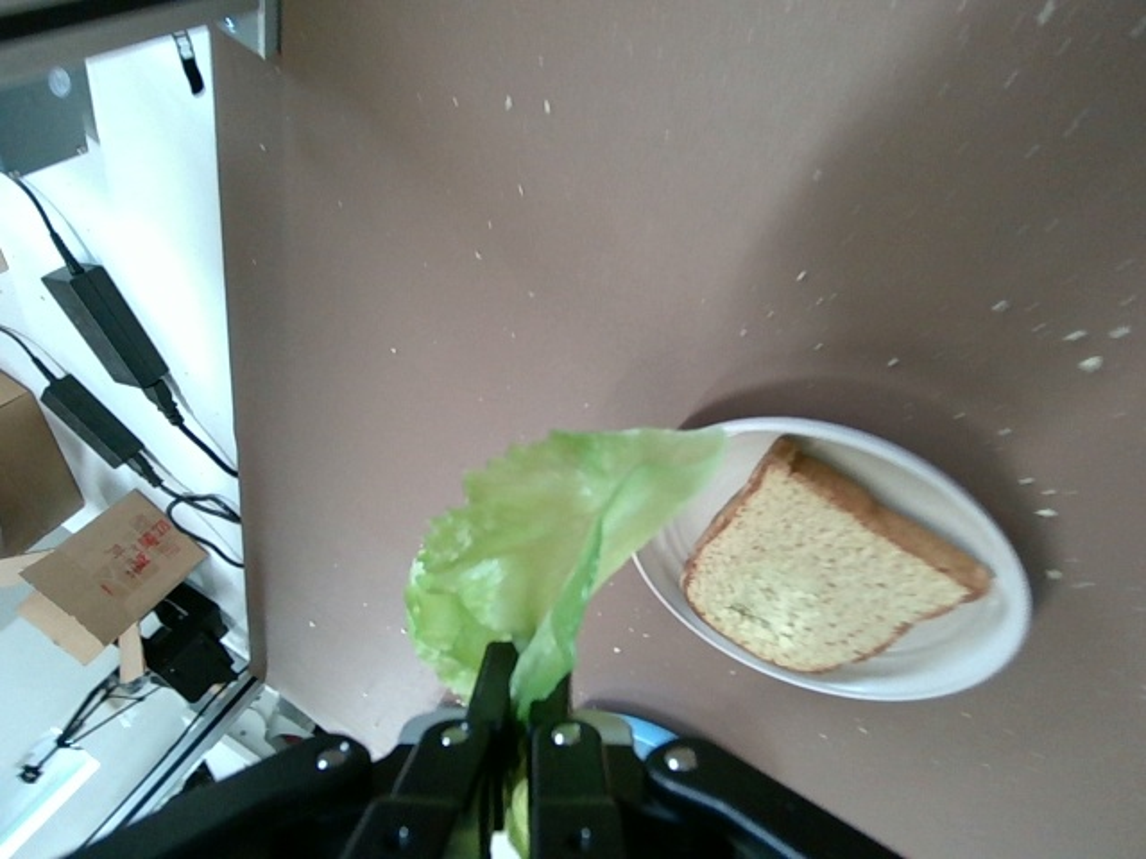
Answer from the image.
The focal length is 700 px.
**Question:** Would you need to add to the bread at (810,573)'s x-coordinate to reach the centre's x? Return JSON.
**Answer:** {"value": "no"}

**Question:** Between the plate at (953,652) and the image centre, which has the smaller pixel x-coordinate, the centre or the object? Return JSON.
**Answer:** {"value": "the centre"}

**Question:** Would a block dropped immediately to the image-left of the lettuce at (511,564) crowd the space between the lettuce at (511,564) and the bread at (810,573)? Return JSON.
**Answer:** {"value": "no"}

